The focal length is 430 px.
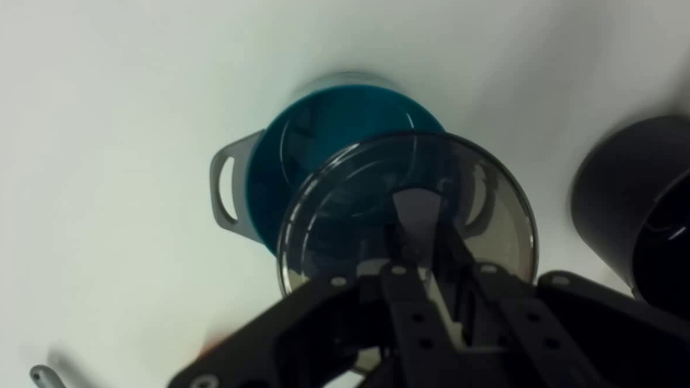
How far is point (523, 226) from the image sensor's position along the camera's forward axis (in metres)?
0.190

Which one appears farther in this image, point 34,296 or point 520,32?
point 34,296

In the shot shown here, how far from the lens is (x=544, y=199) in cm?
31.2

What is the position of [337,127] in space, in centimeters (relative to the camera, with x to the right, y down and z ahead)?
(-0.5, -4.5, 28.7)

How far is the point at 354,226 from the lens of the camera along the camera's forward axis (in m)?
0.182

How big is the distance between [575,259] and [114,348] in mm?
385

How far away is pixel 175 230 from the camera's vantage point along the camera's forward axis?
0.318 meters

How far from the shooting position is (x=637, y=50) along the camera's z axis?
0.896ft

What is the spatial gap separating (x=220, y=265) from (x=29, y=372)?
0.191 meters

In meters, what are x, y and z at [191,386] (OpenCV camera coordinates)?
(-0.030, 0.038, 0.083)

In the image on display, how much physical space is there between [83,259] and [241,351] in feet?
0.969

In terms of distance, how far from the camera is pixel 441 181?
0.185 meters

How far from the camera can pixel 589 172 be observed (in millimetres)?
289

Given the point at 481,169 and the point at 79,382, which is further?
the point at 79,382

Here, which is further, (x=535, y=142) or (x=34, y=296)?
(x=34, y=296)

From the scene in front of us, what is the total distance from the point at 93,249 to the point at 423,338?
1.028 feet

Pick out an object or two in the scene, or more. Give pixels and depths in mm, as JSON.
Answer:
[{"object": "blue pot", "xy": [324, 121], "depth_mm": 285}, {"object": "lid", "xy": [360, 199], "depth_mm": 181}, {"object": "black pot", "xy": [628, 184], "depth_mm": 250}]

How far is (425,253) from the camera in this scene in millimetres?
160
